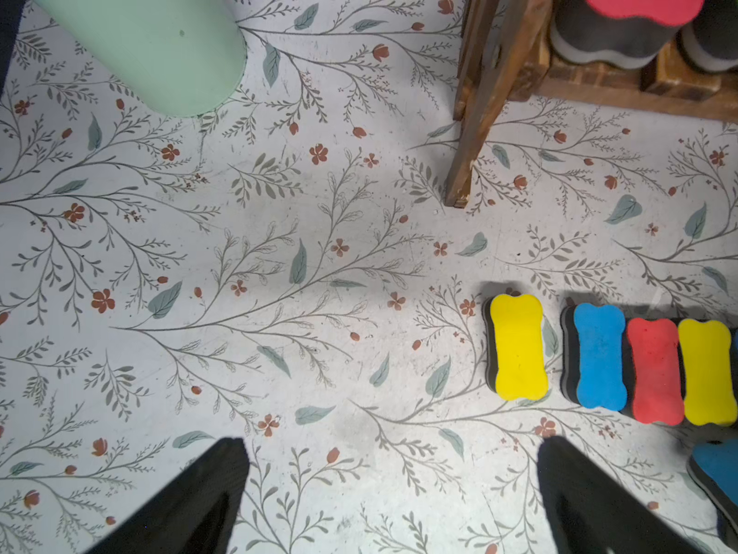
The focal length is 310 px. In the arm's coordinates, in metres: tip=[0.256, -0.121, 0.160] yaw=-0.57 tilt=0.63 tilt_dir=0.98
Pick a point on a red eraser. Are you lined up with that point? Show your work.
Red eraser: at (653, 337)
Going straight down, the gripper lands at: (384, 379)
Error right in the picture ≈ 0.196 m
Error up in the picture ≈ 0.030 m
Picture right, in the arm's axes = (cos(yaw), sin(yaw)) = (cos(-0.57), sin(-0.57)) = (0.842, -0.540)
Picture up, in the arm's axes = (-sin(yaw), cos(yaw)) = (0.540, 0.842)
Move = error right · picture right + error up · picture up = 0.196 · (0.842, -0.540) + 0.030 · (0.540, 0.842) = (0.181, -0.081) m
Target = tip + move = (0.256, -0.121) + (0.181, -0.081) = (0.437, -0.202) m
Length of the move = √(0.181² + (-0.081)²) = 0.198 m
Lined up (within 0.02 m)? 0.198 ≥ 0.02, so no
